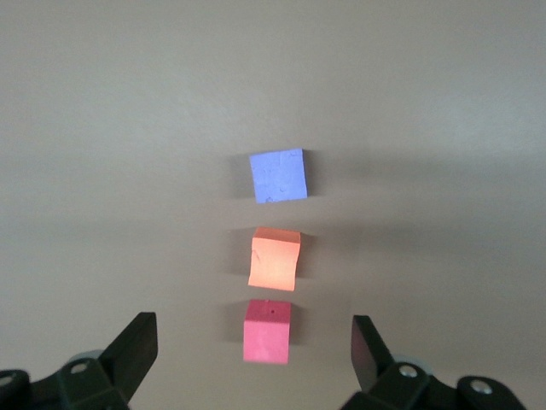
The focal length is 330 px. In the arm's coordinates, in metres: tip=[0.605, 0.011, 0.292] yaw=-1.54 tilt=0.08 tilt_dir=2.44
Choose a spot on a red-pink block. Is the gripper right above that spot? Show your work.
Red-pink block: pixel (266, 330)
Where the gripper would land: (280, 220)
Offset right in the image ≈ -0.018 m
Offset up in the image ≈ -0.136 m
Image right, in the arm's axes = (cos(yaw), sin(yaw)) = (cos(-1.54), sin(-1.54)) = (0.031, -1.000)
Image up, in the arm's axes = (-sin(yaw), cos(yaw)) = (1.000, 0.031)
Move = offset right × image right + offset up × image up = -0.018 × (0.031, -1.000) + (-0.136) × (1.000, 0.031) = (-0.137, 0.014) m
Target = tip + move = (0.605, 0.011) + (-0.137, 0.014) = (0.468, 0.025) m
Distance to move = √((-0.137)² + 0.014²) = 0.138 m
Lined up (within 0.02 m)? 0.138 ≥ 0.02, so no
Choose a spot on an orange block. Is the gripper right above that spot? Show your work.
Orange block: pixel (275, 259)
Where the gripper would land: (280, 220)
Offset right in the image ≈ -0.005 m
Offset up in the image ≈ -0.038 m
Image right, in the arm's axes = (cos(yaw), sin(yaw)) = (cos(-1.54), sin(-1.54)) = (0.031, -1.000)
Image up, in the arm's axes = (-sin(yaw), cos(yaw)) = (1.000, 0.031)
Move = offset right × image right + offset up × image up = -0.005 × (0.031, -1.000) + (-0.038) × (1.000, 0.031) = (-0.038, 0.004) m
Target = tip + move = (0.605, 0.011) + (-0.038, 0.004) = (0.567, 0.015) m
Distance to move = √((-0.038)² + 0.004²) = 0.038 m
Lined up (within 0.02 m)? 0.038 ≥ 0.02, so no
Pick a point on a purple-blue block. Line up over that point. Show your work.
Purple-blue block: pixel (277, 175)
Where the gripper would land: (280, 220)
Offset right in the image ≈ 0.001 m
Offset up in the image ≈ 0.066 m
Image right, in the arm's axes = (cos(yaw), sin(yaw)) = (cos(-1.54), sin(-1.54)) = (0.031, -1.000)
Image up, in the arm's axes = (-sin(yaw), cos(yaw)) = (1.000, 0.031)
Move = offset right × image right + offset up × image up = 0.001 × (0.031, -1.000) + 0.066 × (1.000, 0.031) = (0.066, 0.001) m
Target = tip + move = (0.605, 0.011) + (0.066, 0.001) = (0.671, 0.012) m
Distance to move = √(0.066² + 0.001²) = 0.066 m
Lined up before the move (within 0.02 m)? 0.066 ≥ 0.02, so no
